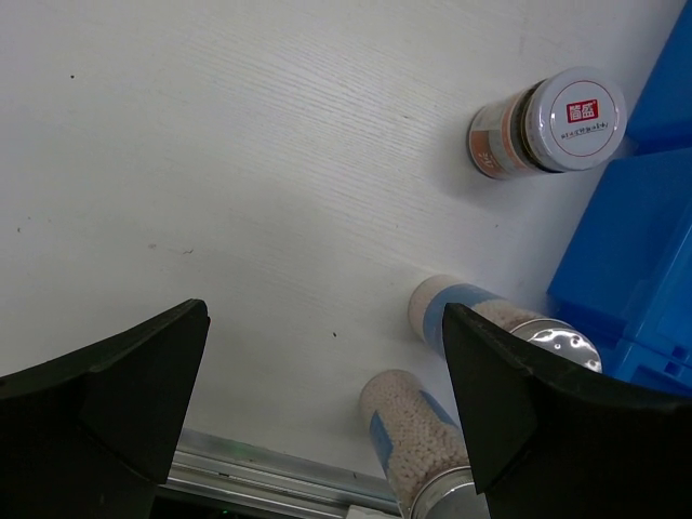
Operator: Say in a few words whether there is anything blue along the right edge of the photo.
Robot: Yes, blue plastic containers.
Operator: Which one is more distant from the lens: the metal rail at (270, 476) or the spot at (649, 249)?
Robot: The metal rail.
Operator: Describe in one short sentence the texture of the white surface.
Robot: It has a faint, wood-grain-like pattern of fine lines.
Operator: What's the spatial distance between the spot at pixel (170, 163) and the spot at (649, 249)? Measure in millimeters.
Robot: 338 mm.
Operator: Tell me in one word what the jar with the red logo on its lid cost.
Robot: Unknown
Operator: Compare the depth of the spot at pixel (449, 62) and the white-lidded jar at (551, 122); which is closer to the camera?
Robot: The white-lidded jar at (551, 122).
